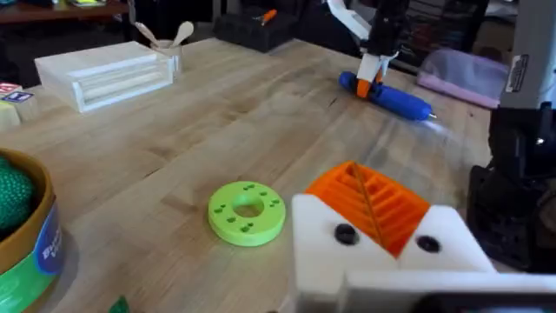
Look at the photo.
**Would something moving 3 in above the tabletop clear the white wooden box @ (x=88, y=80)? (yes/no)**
yes

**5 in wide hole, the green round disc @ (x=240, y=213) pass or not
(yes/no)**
yes

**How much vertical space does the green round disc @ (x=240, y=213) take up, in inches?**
roughly 0.9 in

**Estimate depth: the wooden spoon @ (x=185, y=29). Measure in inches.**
roughly 24.9 in

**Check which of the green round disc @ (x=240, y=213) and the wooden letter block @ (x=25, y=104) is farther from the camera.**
the wooden letter block

